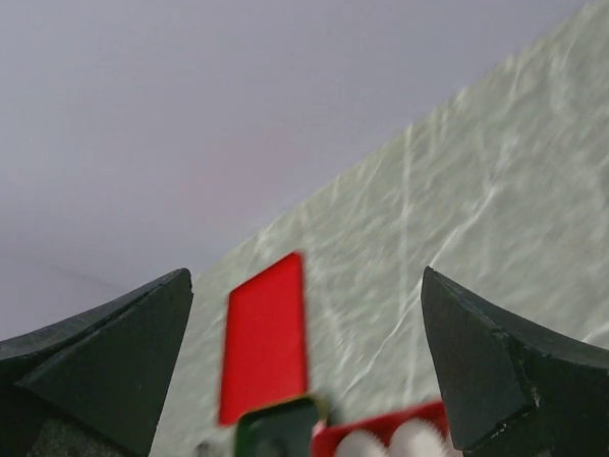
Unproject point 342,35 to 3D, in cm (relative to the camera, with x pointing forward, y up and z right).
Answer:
(51.9, 25.2, 5.0)

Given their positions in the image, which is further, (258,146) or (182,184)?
(182,184)

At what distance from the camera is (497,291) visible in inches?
16.04

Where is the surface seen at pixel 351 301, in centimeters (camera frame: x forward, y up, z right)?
(55.2, -10.1, 6.6)

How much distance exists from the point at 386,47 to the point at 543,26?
0.204 m

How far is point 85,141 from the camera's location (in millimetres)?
649

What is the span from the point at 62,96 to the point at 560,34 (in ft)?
2.218

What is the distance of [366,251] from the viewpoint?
0.572 m

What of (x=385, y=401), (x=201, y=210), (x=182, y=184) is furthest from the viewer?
(x=201, y=210)

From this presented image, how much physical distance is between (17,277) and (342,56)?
818 millimetres

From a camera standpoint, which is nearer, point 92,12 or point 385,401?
point 385,401

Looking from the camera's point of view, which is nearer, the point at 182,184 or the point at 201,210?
the point at 182,184

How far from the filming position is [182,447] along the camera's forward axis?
2.276ft

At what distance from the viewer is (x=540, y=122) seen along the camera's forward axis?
0.454 meters

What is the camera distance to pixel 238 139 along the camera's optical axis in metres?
0.653

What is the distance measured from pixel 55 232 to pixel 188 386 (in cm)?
41.7

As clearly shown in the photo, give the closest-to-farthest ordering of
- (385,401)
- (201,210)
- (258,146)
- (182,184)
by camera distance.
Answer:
1. (385,401)
2. (258,146)
3. (182,184)
4. (201,210)

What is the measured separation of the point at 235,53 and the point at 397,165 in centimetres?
27.9

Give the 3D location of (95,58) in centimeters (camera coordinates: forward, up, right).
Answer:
(53.9, 22.7, -27.9)

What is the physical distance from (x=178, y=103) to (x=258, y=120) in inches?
4.67

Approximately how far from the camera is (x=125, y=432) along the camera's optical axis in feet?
0.334

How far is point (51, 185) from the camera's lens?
2.381 ft

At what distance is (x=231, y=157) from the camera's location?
2.233 ft
